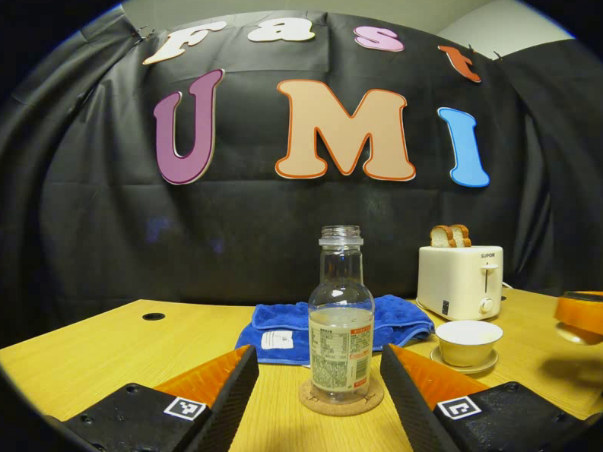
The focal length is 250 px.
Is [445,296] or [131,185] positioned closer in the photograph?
[445,296]

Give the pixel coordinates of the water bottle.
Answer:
[341,316]

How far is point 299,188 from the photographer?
56.1 centimetres

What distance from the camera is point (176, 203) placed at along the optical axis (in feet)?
1.86

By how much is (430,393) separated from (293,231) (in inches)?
19.89

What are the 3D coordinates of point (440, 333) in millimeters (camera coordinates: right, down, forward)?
(172, 149, 238)

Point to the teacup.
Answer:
(468, 342)

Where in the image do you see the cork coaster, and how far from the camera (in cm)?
(341, 402), 18.5 cm

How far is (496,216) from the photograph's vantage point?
0.56 m

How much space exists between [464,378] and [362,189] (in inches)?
20.54

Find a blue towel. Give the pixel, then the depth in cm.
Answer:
(290,327), 40.0 cm

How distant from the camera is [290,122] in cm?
54.4

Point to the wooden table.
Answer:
[99, 346]

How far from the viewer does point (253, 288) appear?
58.1 centimetres

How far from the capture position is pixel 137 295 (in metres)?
0.56

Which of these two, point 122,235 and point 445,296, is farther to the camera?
point 122,235

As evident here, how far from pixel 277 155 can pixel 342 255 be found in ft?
1.41

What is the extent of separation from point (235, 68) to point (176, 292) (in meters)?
0.74

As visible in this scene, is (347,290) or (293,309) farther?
(293,309)

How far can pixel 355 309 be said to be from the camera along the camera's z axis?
189 millimetres

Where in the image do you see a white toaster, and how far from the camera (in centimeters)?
(461, 282), 35.4 centimeters

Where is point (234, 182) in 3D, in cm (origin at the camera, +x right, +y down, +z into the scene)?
(-16.1, -11.9, 56.2)

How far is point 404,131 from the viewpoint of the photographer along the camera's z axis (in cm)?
55.6
